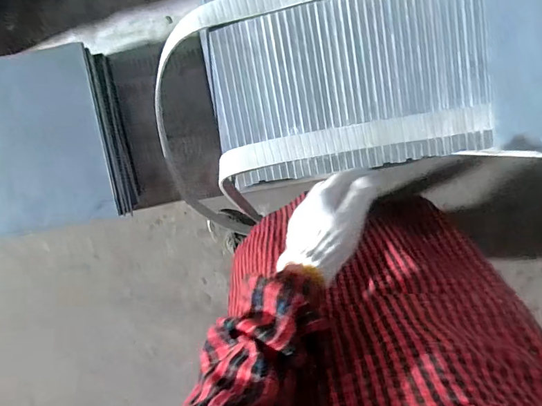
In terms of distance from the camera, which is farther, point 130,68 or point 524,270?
point 524,270

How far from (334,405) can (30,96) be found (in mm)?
681

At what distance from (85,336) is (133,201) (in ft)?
2.41

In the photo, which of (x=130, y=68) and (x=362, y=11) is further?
(x=130, y=68)

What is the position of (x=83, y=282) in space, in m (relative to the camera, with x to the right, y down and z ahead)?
(-0.585, 0.249, 1.231)

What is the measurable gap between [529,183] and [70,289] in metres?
1.38

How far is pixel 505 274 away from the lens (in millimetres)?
1136

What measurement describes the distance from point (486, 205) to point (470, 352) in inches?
35.42

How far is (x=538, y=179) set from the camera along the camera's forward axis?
1121 mm

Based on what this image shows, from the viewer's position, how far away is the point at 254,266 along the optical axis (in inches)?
25.63

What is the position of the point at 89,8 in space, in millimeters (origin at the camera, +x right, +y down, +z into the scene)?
(-376, -403, 817)

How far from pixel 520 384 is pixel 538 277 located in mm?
983

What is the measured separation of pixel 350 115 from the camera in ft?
1.92

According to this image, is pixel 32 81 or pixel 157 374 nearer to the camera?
pixel 32 81

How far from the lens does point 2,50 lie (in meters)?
0.81

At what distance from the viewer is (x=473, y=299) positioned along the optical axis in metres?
0.43

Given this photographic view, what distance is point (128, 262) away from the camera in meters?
1.16

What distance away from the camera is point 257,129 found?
0.59 metres

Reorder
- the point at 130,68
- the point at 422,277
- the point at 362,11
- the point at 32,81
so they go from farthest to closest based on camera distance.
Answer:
the point at 130,68, the point at 32,81, the point at 362,11, the point at 422,277

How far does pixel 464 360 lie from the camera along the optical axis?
1.073 feet

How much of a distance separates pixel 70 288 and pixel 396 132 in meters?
1.12

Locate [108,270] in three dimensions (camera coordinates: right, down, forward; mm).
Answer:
(-483, 201, 1177)

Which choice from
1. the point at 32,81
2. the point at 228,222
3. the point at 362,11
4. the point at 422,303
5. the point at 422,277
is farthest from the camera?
the point at 228,222
